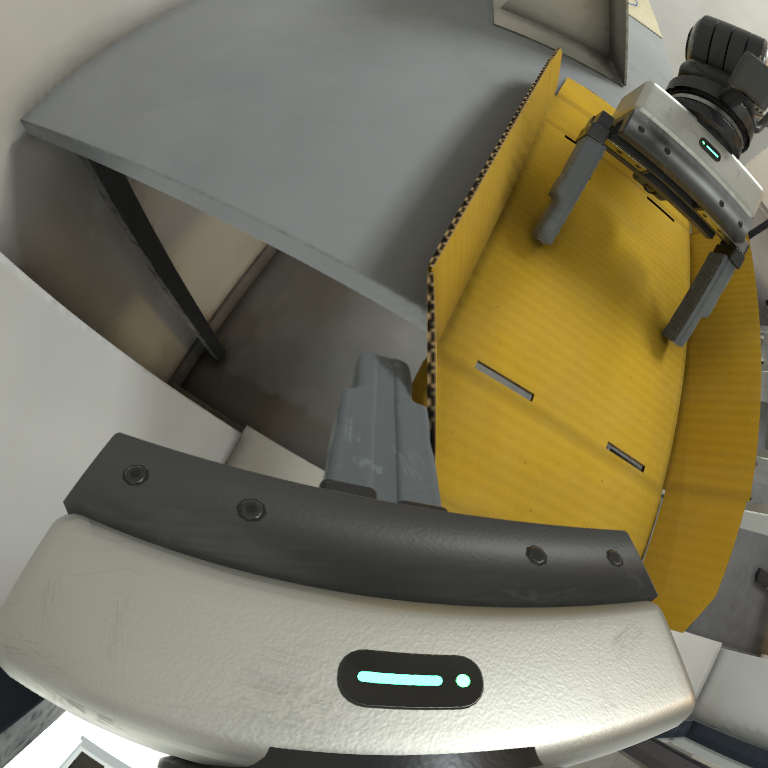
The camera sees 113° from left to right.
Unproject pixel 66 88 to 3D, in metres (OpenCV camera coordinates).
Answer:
(-0.295, -0.274, 0.198)

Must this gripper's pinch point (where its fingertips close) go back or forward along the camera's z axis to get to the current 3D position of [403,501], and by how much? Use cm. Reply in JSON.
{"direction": "back", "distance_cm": 7.0}

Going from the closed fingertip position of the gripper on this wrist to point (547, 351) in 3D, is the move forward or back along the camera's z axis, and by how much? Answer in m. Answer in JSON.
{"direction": "forward", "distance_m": 0.053}

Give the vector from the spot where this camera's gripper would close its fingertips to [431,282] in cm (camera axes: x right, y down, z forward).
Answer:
(1.9, -3.4, -1.6)

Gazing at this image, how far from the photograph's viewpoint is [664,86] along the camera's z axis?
39.8cm

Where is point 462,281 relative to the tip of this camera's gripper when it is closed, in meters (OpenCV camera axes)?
(0.042, -0.050, 0.038)

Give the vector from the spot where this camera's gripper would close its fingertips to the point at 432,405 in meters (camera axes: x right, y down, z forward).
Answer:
(0.017, 0.009, -0.030)

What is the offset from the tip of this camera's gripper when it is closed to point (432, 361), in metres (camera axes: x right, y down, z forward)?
(0.018, -0.005, -0.026)

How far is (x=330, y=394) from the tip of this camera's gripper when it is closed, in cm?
83.0

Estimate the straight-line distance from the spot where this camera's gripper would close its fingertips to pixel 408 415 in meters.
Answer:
0.041

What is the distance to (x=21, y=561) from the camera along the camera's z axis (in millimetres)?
191

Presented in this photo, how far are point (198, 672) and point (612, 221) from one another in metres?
0.332

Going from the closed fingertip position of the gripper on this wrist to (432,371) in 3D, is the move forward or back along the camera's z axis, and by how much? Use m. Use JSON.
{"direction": "back", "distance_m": 0.027}

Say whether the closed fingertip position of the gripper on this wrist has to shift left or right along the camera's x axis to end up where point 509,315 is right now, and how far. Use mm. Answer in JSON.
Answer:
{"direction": "right", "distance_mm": 71}

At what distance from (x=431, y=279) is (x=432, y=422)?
0.173 ft

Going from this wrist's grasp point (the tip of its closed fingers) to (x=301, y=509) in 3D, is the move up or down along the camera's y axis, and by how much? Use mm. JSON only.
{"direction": "down", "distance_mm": 23}

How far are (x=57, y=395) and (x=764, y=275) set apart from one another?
3240 mm

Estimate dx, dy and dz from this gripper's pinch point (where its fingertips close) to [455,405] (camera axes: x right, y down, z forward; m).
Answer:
(0.037, 0.013, 0.035)

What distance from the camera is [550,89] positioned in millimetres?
247

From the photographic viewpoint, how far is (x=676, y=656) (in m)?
0.044
